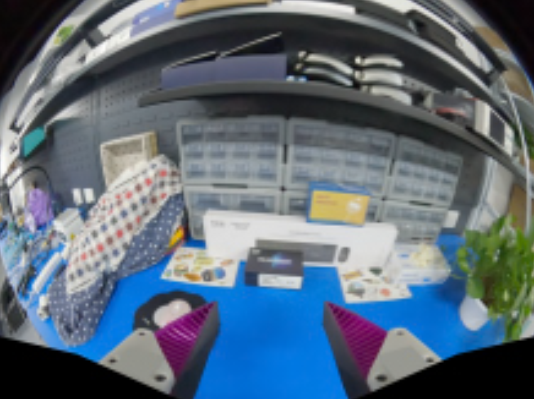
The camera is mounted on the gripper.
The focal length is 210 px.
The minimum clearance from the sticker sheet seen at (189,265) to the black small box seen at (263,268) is 3 cm.
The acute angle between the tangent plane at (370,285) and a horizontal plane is 1°.
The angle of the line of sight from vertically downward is 65°.
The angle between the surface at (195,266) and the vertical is 89°.
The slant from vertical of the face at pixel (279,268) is 85°.
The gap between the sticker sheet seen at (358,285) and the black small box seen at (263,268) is 11 cm.
